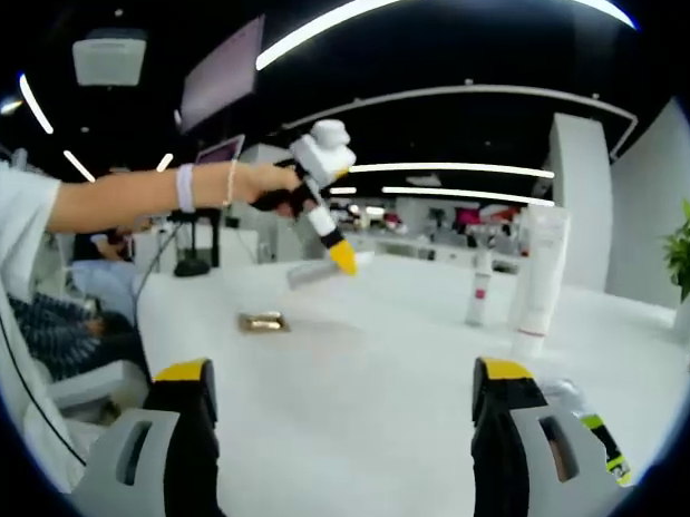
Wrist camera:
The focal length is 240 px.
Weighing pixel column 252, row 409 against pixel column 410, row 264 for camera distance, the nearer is pixel column 252, row 409.
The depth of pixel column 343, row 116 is 3.467 metres.
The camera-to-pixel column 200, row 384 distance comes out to 0.071 metres.
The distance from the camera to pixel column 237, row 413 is 0.130 metres.
